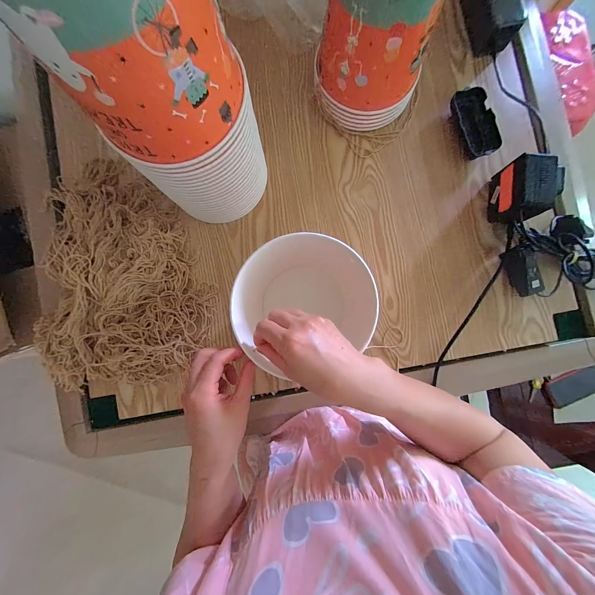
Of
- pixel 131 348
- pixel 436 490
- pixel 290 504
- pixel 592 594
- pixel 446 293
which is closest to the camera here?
pixel 592 594

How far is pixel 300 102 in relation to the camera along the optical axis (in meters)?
0.435

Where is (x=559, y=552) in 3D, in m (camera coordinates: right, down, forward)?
(0.175, 0.170, 0.169)

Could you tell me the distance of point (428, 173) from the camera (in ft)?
1.381

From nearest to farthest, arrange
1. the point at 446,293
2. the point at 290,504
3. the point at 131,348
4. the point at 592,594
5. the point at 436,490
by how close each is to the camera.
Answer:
the point at 592,594 → the point at 436,490 → the point at 290,504 → the point at 131,348 → the point at 446,293

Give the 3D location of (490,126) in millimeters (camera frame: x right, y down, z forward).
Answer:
(309, -274, 404)

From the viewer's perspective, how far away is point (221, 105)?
233mm

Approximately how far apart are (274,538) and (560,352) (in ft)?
2.667

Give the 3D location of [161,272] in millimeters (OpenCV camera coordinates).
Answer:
(-211, -38, 390)

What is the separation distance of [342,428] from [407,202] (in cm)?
36.4

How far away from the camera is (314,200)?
42.4 cm

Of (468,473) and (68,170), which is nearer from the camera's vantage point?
(468,473)

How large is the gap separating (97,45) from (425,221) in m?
0.423

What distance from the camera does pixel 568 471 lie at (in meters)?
0.701

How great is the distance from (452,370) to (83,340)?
1.094 meters

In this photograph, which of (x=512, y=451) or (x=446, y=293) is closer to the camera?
(x=512, y=451)

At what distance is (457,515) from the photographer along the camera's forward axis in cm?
21.1

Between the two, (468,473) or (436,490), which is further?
(468,473)

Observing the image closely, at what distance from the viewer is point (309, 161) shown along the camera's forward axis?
429 millimetres

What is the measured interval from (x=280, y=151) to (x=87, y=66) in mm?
302

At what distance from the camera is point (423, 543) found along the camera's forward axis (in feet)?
0.649

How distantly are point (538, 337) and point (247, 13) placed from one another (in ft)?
2.287

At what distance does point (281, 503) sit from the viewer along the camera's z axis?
0.268m
